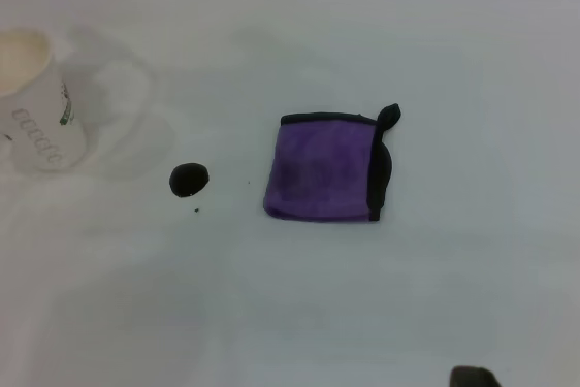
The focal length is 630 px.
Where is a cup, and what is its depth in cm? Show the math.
Location: (39, 124)
Edges: (43, 34), (43, 169)
Size in pixels = 169 − 34 = 135 px
Physical size ≈ 12.9 cm
Distance = focal length × physical size ÷ size in pixels = 630 × 12.9 ÷ 135 = 60.2 cm
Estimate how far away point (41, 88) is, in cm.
54.3
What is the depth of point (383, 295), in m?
0.53
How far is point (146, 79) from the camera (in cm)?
69.0
